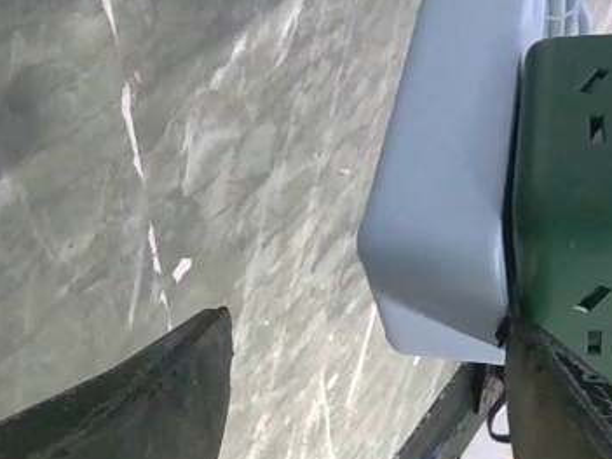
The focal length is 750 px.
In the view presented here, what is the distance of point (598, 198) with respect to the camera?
0.403 ft

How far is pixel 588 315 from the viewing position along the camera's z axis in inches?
5.23

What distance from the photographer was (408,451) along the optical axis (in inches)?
19.50

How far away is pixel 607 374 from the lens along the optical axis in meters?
0.144

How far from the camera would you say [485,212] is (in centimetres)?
13.4

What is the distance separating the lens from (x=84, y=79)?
0.175 metres

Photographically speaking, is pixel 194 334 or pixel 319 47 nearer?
pixel 194 334

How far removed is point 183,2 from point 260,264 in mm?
100

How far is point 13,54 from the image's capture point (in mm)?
158

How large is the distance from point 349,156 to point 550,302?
163mm

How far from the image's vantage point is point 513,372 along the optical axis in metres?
0.126

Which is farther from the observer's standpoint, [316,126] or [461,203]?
[316,126]

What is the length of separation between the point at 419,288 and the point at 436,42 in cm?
6.0

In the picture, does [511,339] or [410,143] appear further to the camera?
[410,143]

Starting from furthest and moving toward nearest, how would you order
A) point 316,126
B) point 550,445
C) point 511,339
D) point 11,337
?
point 316,126
point 11,337
point 511,339
point 550,445

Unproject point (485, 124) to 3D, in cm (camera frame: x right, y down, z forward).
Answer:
(3.6, -2.1, 14.7)

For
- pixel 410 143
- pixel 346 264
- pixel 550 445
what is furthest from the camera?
pixel 346 264

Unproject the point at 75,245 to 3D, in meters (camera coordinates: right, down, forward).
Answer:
(-0.055, 0.004, 0.190)

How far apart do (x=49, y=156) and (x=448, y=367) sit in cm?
38.2

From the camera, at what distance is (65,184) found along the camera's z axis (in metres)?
0.181

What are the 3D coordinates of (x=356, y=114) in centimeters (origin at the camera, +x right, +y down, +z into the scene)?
(2.0, -4.3, 28.1)

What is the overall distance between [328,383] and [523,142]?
0.747 ft

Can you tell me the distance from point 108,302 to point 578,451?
0.488 ft
